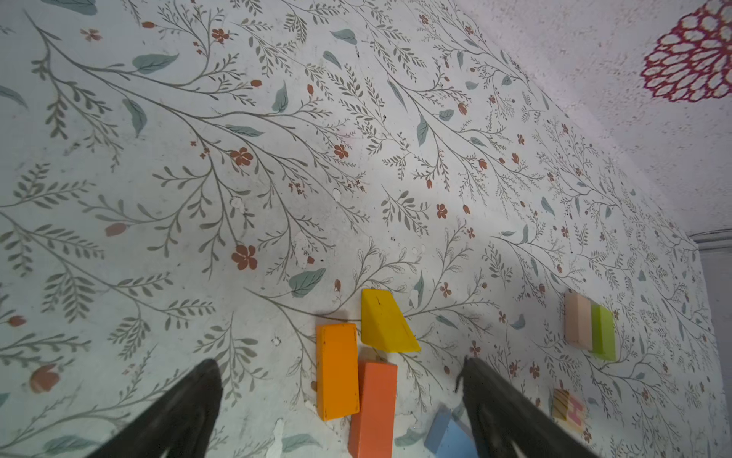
Input: Can you tell how far the point at (490, 39) is from the camera? I need it in cm. No need to be exact. Tell me briefly.
Output: Roughly 42 cm.
Input: Would you say the point at (542, 276) lies more than 80 cm from where the camera is?
Output: no
Input: How far from the point at (451, 384) is the point at (490, 39)? I need it in cm. No need to be exact. Tell me briefly.
Output: About 48 cm apart.
